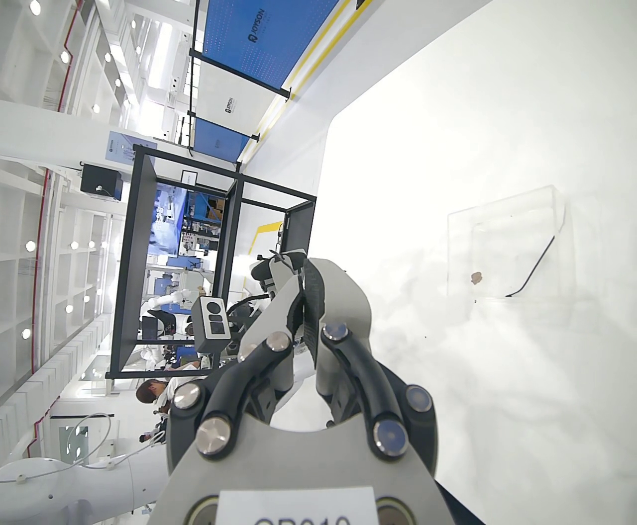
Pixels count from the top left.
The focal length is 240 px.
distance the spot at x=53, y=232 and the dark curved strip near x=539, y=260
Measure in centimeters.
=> 574.1
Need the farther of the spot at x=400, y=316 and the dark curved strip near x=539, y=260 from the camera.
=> spot at x=400, y=316
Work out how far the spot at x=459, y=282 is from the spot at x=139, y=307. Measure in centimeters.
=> 110.0
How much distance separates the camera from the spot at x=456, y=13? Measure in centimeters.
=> 106.4
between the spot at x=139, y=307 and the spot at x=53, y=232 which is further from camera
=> spot at x=53, y=232
